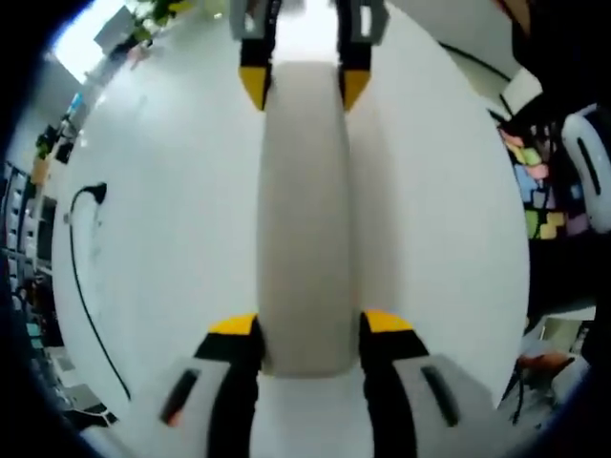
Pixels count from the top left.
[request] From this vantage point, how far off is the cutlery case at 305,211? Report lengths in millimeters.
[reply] 97
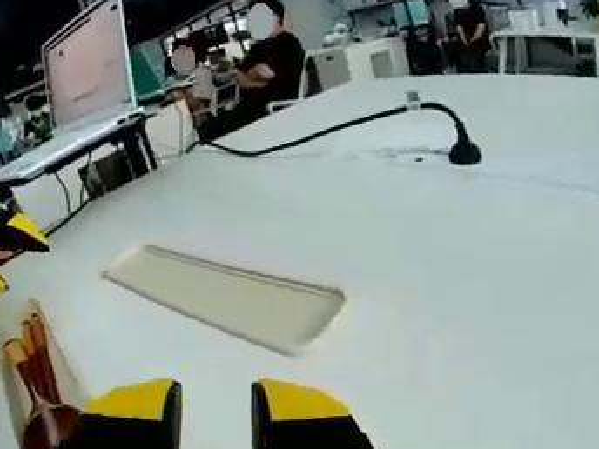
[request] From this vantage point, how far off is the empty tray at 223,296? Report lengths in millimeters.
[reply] 252
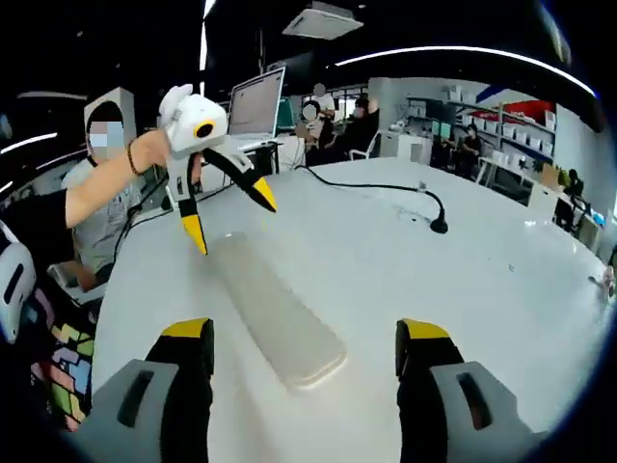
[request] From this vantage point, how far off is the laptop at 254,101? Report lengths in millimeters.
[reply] 601
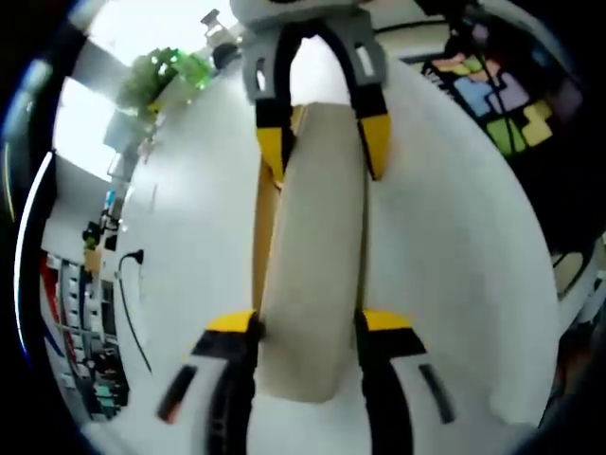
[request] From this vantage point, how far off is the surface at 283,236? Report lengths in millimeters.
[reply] 120
